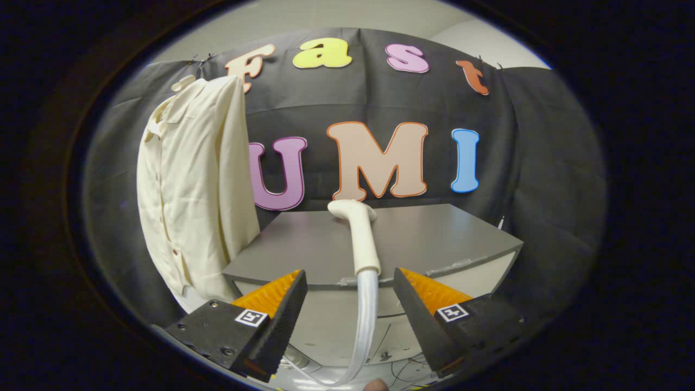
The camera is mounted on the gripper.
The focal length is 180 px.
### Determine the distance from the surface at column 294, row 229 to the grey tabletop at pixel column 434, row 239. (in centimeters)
32.3 cm

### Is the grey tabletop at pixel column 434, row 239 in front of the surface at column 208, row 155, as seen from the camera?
no

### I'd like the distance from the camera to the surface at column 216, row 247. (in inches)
9.7 in

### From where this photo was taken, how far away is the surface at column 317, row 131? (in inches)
21.6 in

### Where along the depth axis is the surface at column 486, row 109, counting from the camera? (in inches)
21.3 in

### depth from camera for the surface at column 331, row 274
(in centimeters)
24.9 cm

